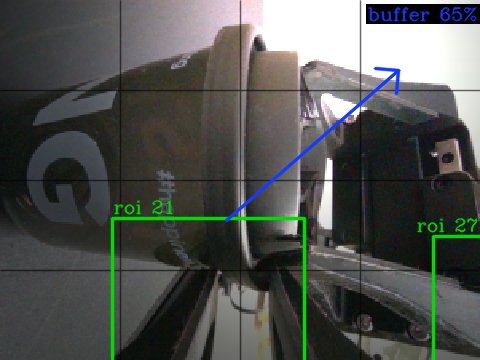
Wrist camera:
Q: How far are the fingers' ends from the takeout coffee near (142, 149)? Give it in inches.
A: 2.1 inches
